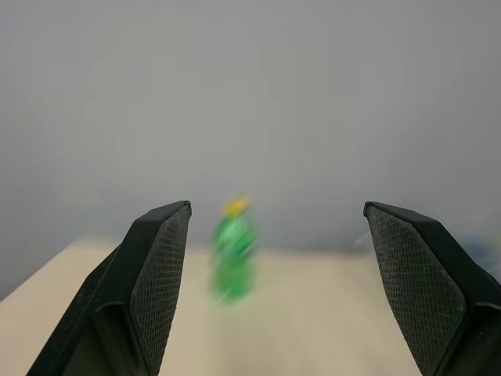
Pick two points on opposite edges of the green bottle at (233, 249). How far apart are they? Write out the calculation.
Real size ~ 6.1 cm
Endpoints: (215, 248), (252, 250)
Size in pixels = sqrt((252 - 215)**2 + (250 - 248)**2) = 37 px
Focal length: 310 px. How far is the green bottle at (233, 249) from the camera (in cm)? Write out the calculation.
Depth = focal length * real size / size in pixels = 310 * 6.1 / 37 = 51.1 cm
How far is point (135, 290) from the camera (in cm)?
6.0
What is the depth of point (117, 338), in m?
0.06
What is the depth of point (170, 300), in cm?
8.1
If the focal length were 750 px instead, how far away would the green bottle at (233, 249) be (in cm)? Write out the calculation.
Depth = focal length * real size / size in pixels = 750 * 6.1 / 37 = 123.6 cm
